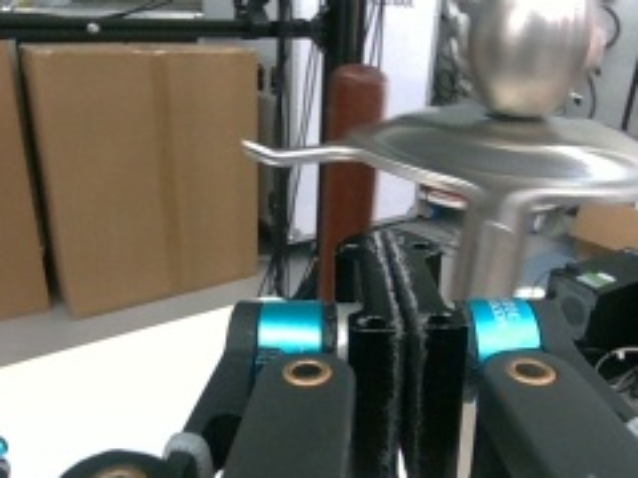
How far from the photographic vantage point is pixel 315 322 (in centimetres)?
8.9

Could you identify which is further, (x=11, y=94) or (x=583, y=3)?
(x=11, y=94)

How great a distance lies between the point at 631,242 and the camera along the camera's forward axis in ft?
8.474

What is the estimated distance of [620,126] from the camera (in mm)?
3300

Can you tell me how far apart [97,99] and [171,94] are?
25.0 centimetres

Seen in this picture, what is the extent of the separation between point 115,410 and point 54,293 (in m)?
1.734

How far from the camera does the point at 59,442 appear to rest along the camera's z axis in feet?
1.911

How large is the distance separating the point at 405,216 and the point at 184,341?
232.6cm

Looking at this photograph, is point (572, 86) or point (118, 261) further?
point (118, 261)

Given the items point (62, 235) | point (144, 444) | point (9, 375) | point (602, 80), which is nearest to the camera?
point (144, 444)

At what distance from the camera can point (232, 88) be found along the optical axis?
6.969ft

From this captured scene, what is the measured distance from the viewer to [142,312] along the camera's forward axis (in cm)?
214.8

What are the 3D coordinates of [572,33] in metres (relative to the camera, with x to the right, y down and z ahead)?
(0.058, -0.047, 0.133)

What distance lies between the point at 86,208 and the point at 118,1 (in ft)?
4.881

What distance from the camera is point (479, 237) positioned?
0.158 metres

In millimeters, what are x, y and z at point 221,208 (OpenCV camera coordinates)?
(-377, -117, 2252)

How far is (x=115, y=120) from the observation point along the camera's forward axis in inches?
75.76

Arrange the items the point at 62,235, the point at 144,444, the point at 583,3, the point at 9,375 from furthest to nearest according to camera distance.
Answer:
the point at 62,235, the point at 9,375, the point at 144,444, the point at 583,3

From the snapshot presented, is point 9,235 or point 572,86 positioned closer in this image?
point 572,86

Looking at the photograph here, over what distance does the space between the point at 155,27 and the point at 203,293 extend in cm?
123.5

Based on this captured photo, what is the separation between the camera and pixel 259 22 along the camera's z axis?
1.379 m

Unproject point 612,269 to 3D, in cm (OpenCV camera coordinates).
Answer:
(89.8, 9.4, 175.3)

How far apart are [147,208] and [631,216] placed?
2.080m
